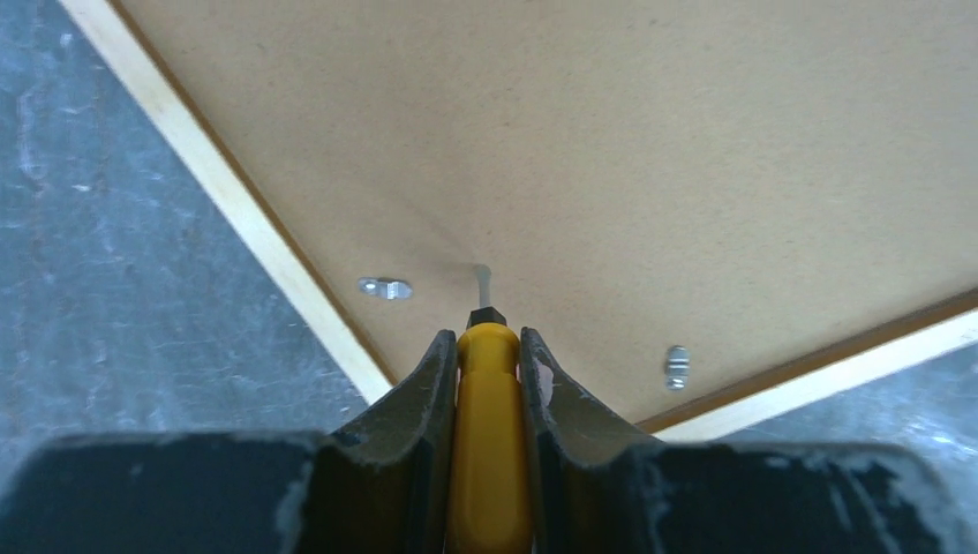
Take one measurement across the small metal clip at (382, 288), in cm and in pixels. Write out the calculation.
Actual span: about 2.3 cm
Edge pixels: (358, 287), (411, 290)
Span in the image = sqrt((411 - 358)^2 + (290 - 287)^2) = 53 px
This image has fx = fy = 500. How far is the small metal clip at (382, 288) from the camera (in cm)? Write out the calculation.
Depth = focal length * actual span / span in the image = 500 * 2.3 / 53 = 21.7 cm
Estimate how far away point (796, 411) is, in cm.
23.5
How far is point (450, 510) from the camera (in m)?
0.082
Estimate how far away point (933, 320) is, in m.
0.200
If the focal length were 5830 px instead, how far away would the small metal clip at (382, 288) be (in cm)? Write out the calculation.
Depth = focal length * actual span / span in the image = 5830 * 2.3 / 53 = 253.0 cm
